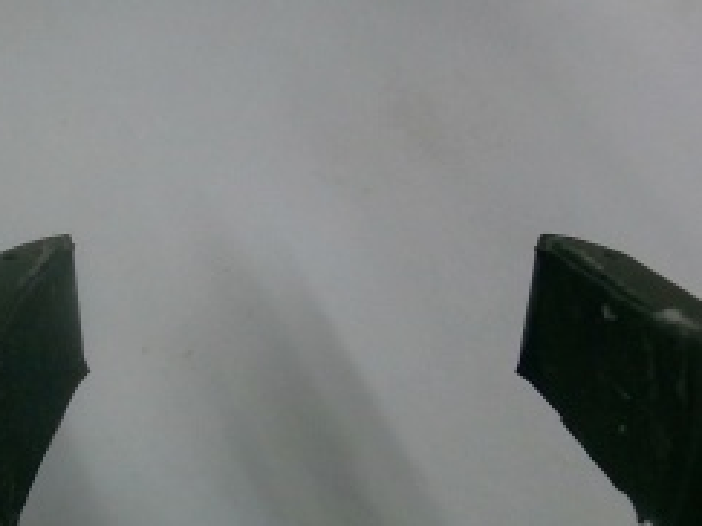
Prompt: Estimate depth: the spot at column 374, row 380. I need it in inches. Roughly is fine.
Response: ~6 inches

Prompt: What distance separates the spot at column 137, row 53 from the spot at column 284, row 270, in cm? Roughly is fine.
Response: ~8 centimeters

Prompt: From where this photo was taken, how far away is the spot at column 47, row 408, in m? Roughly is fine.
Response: ~0.08 meters

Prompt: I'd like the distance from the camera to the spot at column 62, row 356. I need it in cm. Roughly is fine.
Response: ~9 centimeters

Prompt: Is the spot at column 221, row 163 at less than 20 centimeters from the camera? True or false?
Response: true

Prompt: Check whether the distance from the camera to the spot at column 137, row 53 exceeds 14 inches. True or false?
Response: false

